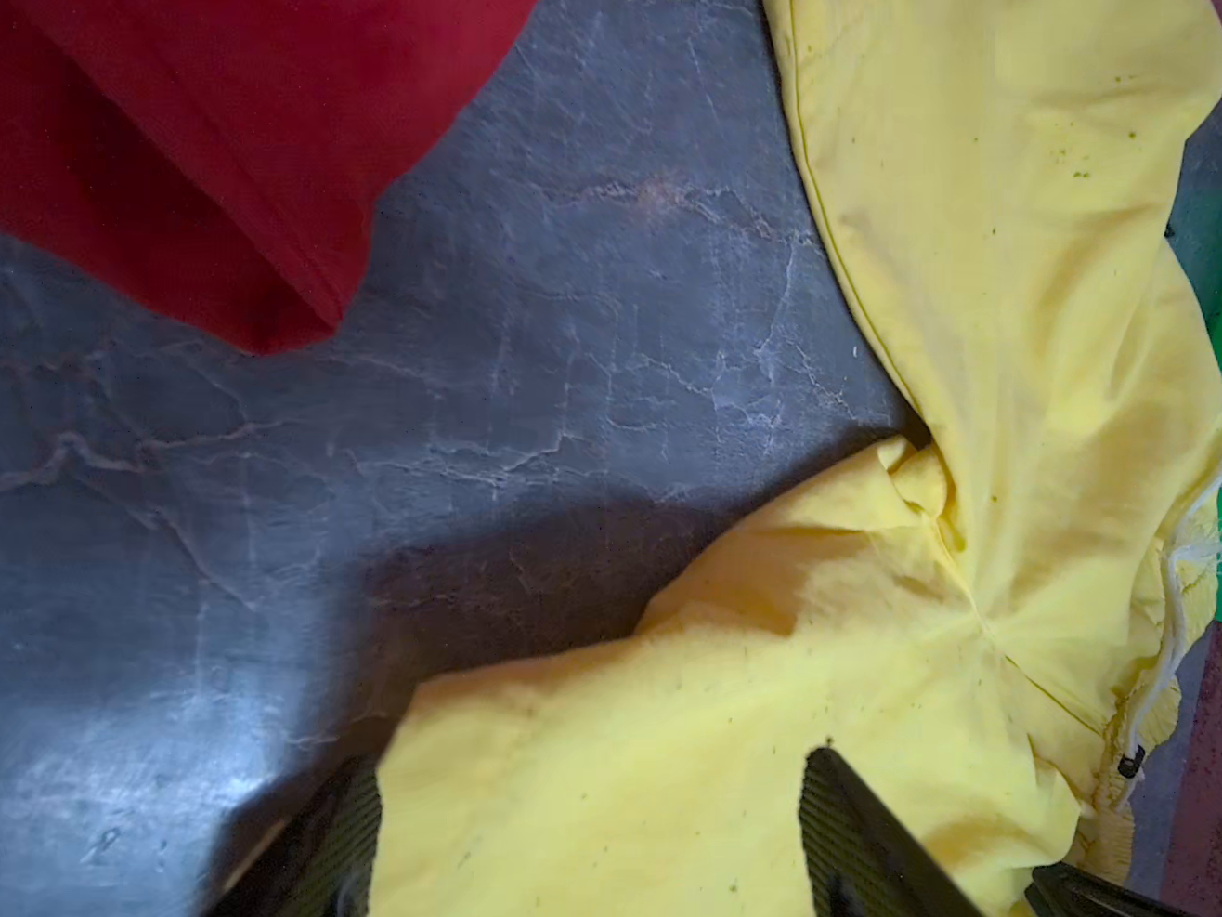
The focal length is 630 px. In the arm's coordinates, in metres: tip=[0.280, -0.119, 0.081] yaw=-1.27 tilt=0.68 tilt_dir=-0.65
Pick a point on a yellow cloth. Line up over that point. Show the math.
Yellow cloth: at (927, 613)
Spot straight below the gripper: (417, 625)
Offset right in the image ≈ 0.185 m
Offset up in the image ≈ -0.027 m
Image right, in the arm's axes = (cos(yaw), sin(yaw)) = (cos(-1.27), sin(-1.27)) = (0.296, -0.955)
Image up, in the arm's axes = (-sin(yaw), cos(yaw)) = (0.955, 0.296)
Move = offset right · image right + offset up · image up = 0.185 · (0.296, -0.955) + (-0.027) · (0.955, 0.296) = (0.029, -0.185) m
Goal = tip + move = (0.280, -0.119) + (0.029, -0.185) = (0.309, -0.304) m
Distance to move = √(0.029² + (-0.185)²) = 0.187 m
Lined up before the move (within 0.02 m)? 0.187 ≥ 0.02, so no
